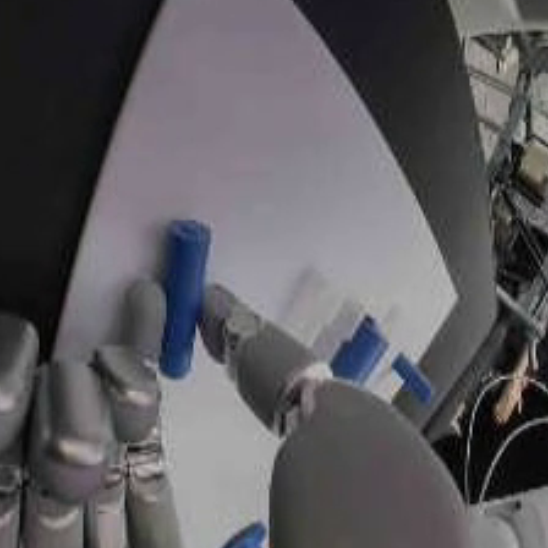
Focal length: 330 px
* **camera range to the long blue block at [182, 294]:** 0.115 m
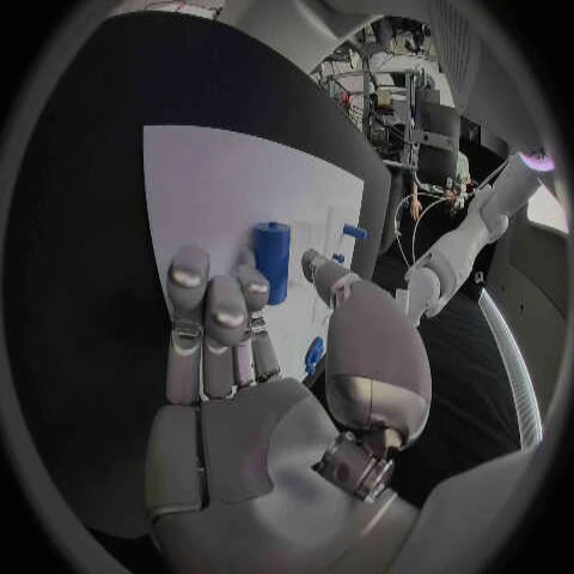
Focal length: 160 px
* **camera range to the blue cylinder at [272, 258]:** 0.132 m
